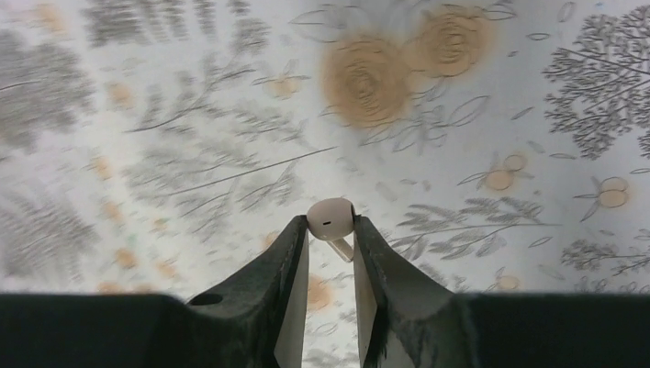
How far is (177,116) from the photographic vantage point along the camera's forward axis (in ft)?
0.765

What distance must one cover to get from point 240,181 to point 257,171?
0.049ft

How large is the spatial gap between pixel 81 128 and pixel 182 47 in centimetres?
10.6

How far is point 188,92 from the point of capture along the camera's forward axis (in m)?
0.223

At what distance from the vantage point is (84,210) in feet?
0.989

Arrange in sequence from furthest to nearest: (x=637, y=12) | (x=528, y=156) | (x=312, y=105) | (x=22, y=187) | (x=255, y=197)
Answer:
1. (x=22, y=187)
2. (x=255, y=197)
3. (x=312, y=105)
4. (x=528, y=156)
5. (x=637, y=12)

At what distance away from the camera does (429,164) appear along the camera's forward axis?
0.194 metres

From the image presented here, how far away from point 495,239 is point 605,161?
0.061 meters

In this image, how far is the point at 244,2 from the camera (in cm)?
19.0

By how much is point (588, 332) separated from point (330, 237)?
0.118 m

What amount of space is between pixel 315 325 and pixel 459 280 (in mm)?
106

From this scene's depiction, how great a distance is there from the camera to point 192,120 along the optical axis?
0.231 meters

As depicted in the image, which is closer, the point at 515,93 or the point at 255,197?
the point at 515,93

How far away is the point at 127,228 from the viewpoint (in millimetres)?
294

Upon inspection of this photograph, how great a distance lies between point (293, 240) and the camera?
11.4 cm

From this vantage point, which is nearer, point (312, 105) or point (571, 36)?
point (571, 36)

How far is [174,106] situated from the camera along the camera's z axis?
0.231 m

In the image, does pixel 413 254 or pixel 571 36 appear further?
pixel 413 254

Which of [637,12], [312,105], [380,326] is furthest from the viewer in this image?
[312,105]

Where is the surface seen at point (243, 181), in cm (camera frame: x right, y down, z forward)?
(-4.8, -0.2, 23.8)

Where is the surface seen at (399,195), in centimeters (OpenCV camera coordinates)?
(3.9, 0.6, 20.7)

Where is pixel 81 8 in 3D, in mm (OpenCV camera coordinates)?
(-138, -99, 223)

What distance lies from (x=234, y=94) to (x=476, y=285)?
6.57 inches
